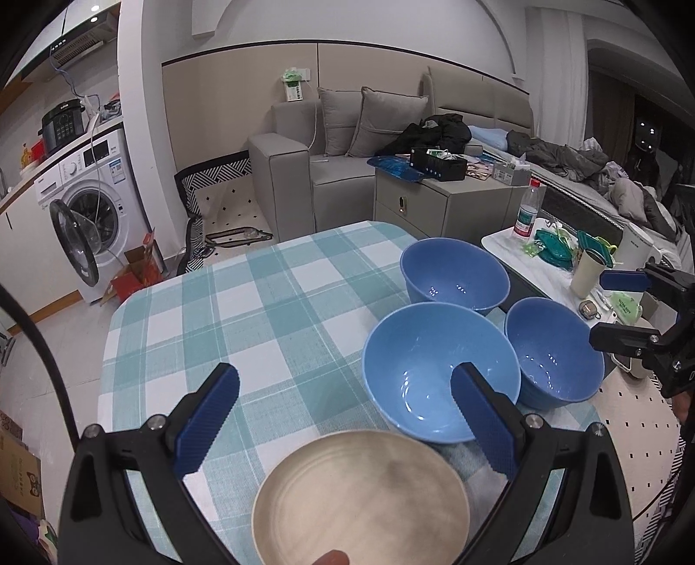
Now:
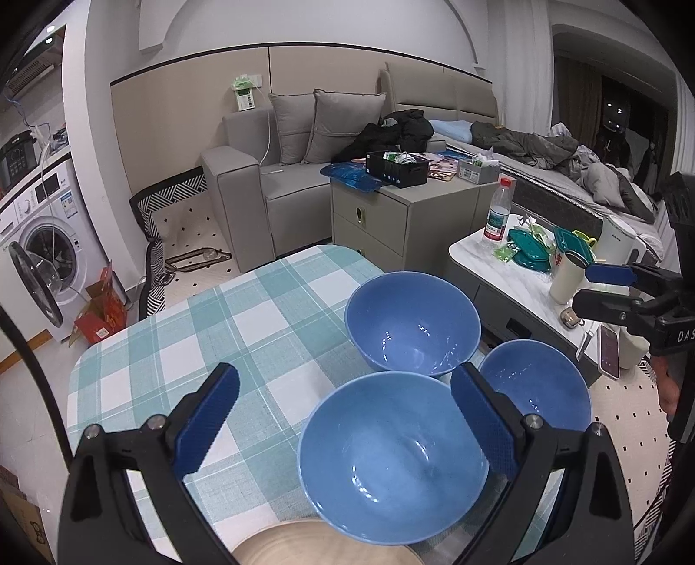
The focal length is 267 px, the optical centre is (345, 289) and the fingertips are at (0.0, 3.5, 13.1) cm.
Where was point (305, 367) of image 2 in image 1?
[357, 311]
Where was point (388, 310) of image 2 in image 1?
[433, 269]
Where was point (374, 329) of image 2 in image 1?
[421, 282]
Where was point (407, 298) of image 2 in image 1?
[449, 261]
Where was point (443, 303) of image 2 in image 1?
[479, 267]
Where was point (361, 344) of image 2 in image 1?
[412, 288]
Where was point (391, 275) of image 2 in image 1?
[436, 240]
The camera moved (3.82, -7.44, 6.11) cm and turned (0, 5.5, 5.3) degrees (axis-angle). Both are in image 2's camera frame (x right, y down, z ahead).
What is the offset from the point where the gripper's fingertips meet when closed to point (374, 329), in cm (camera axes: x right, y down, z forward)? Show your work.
In image 1: (421, 282)
Lens distortion: small
Corrected for the turn = (421, 282) rotated by (0, -5.5, -5.3) degrees = (393, 276)
Disparity in y = 276 - 329 = -53 px
Pixels from centre = 276 - 289 = -13 px
Depth = (focal length * move down - pixels from centre * move ahead) / disparity = (267 * (-7.44) - (-13) * 6.11) / (-53) = (-1986.48 - (-79.43)) / (-53) = -1907.05 / (-53) = 36.0 cm
Right of the camera = (x - centre x) * depth / focal length = (374 - 345) * 36.0 / 267 = 3.9 cm
Down from the camera = (y - centre y) * depth / focal length = (329 - 289) * 36.0 / 267 = 5.4 cm
Offset = (right, down, depth) - fingertips = (3.9, 5.4, 36.0) - (0.0, 3.5, 13.1) = (3.9, 1.9, 22.9) cm
Would the fingertips close on that exact spot? no
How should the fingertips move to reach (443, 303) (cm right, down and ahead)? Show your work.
In image 1: (479, 267)
Lens distortion: too large to triangulate
Depth ~ 35.6 cm
Right of the camera ~ 13.6 cm
Down from the camera ~ 2.0 cm
Offset = (right, down, depth) - fingertips = (13.6, 2.0, 35.6) - (0.0, 3.5, 13.1) = (13.6, -1.5, 22.5) cm
Would the fingertips close on that exact spot? no
